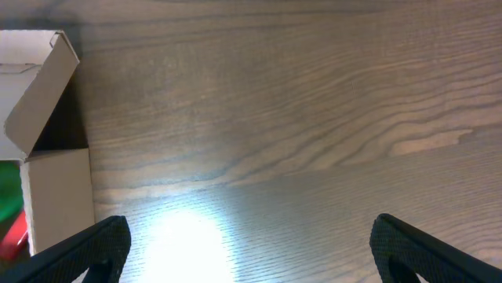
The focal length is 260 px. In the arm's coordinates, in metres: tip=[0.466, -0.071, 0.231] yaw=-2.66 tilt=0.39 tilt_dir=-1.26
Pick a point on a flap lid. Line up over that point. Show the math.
Flap lid: at (43, 86)
Spot straight below the gripper: (236, 158)
Error right in the image ≈ -0.189 m
Error up in the image ≈ 0.079 m
Image right, in the arm's axes = (cos(yaw), sin(yaw)) = (cos(-2.66), sin(-2.66)) = (-0.886, -0.463)
Image up, in the arm's axes = (-sin(yaw), cos(yaw)) = (0.463, -0.886)
Move = error right × image right + error up × image up = -0.189 × (-0.886, -0.463) + 0.079 × (0.463, -0.886) = (0.204, 0.018) m
New position = tip + move = (0.466, -0.071) + (0.204, 0.018) = (0.670, -0.053) m
Length of the move = √(0.204² + 0.018²) = 0.205 m
Lined up before the move (within 0.02 m)? 0.205 ≥ 0.02, so no
